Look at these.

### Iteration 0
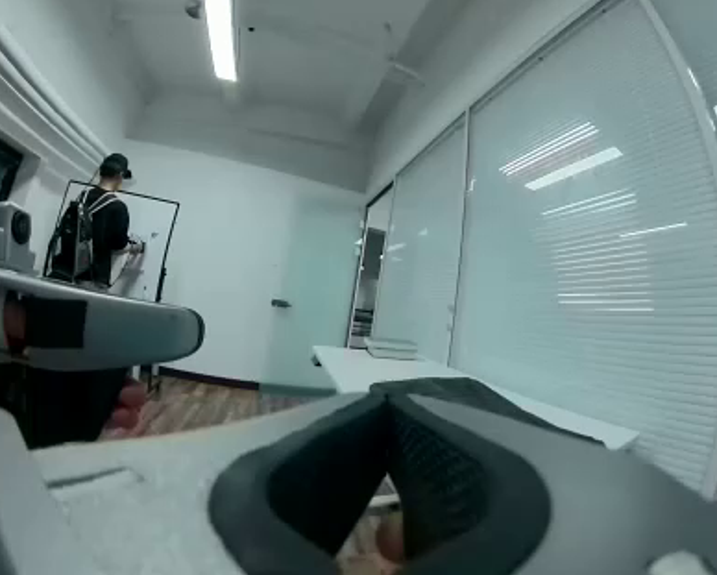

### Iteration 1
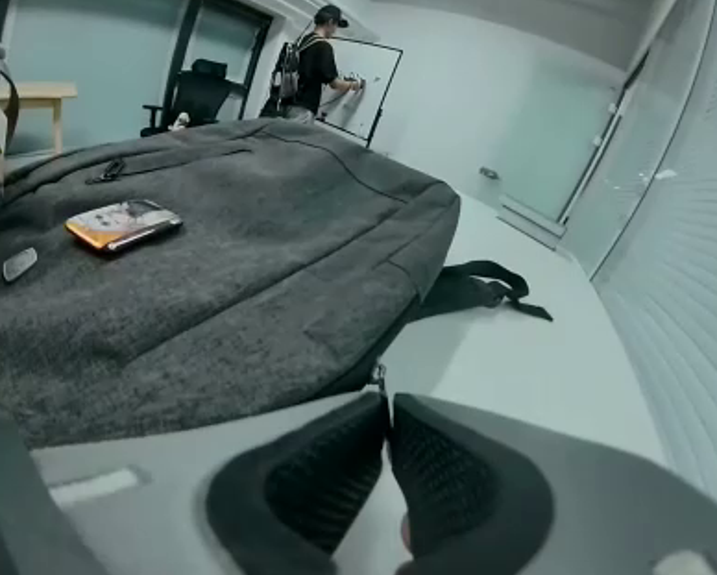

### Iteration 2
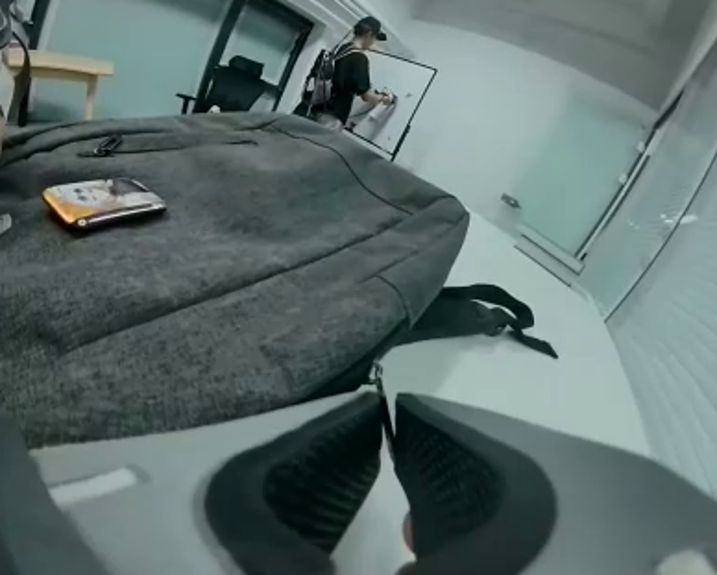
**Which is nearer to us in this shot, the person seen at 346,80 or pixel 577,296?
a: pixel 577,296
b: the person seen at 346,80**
a

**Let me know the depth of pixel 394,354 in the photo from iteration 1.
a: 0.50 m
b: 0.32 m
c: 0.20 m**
c

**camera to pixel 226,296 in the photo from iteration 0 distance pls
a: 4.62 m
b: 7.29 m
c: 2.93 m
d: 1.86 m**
c

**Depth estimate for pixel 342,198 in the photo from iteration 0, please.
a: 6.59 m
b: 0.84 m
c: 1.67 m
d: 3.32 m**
d

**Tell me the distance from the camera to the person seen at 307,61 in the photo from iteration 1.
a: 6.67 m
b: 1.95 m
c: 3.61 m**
b

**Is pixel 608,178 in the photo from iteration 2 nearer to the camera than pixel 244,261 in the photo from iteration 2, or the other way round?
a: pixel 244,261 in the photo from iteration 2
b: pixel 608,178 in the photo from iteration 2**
a

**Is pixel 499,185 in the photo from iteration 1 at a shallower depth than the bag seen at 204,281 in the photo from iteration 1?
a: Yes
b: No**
b

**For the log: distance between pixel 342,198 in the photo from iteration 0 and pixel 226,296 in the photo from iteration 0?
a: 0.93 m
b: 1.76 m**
b

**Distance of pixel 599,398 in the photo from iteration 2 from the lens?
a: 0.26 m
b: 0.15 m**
a

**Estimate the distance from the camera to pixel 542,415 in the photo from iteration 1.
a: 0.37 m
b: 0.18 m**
b

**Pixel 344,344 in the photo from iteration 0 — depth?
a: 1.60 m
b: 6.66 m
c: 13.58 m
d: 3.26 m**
d

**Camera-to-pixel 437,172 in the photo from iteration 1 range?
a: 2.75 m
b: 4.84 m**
a

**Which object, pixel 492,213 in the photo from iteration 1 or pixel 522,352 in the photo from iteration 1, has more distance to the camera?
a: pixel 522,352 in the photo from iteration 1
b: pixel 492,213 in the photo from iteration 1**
b

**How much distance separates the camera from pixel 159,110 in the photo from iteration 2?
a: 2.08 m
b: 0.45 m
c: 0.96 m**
a

